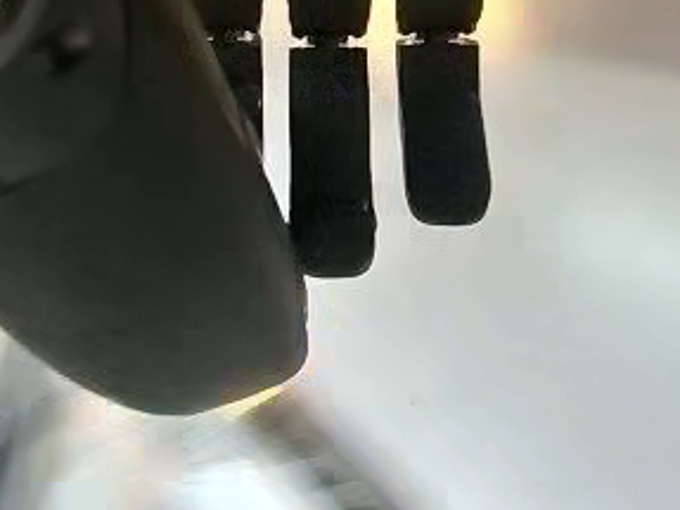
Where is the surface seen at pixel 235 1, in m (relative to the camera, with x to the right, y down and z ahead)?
(-0.019, -0.046, 0.124)

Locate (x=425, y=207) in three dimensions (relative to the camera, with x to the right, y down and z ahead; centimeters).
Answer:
(1.6, -1.0, 14.5)

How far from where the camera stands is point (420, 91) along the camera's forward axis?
0.143 meters

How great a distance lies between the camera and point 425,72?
0.466 feet

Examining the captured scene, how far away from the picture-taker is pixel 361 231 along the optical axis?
0.138 m

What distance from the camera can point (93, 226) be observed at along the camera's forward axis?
6.2cm

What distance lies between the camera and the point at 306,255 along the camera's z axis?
13.4 cm

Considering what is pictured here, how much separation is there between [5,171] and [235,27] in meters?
0.081

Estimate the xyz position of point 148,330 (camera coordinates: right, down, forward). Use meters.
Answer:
(-0.021, 0.008, 0.078)

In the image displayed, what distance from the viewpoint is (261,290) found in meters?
0.087

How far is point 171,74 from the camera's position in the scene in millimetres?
59

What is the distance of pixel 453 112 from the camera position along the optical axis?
0.465 feet

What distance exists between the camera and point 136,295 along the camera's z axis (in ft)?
0.236
